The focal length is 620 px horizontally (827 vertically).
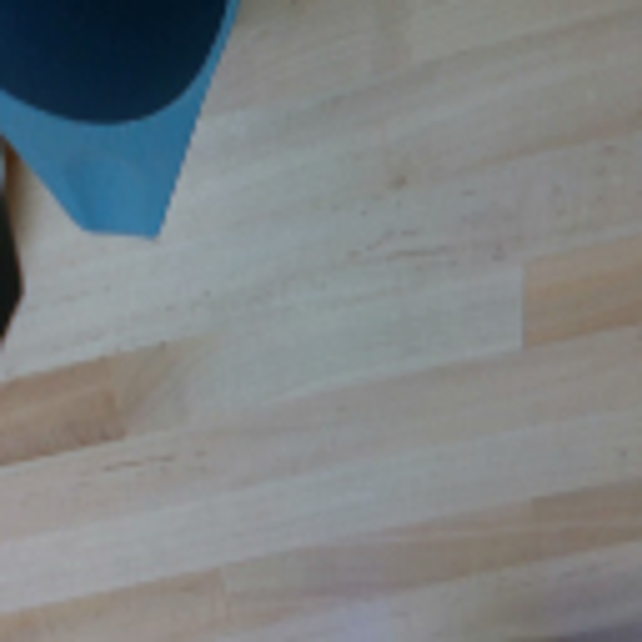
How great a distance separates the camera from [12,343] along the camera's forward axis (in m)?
0.267

